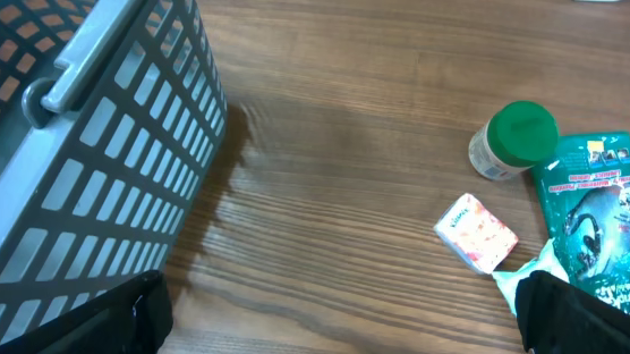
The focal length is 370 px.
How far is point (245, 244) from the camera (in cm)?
41.0
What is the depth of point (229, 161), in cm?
43.7
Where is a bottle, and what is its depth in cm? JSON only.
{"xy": [514, 141], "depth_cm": 36.7}
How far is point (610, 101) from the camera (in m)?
0.481
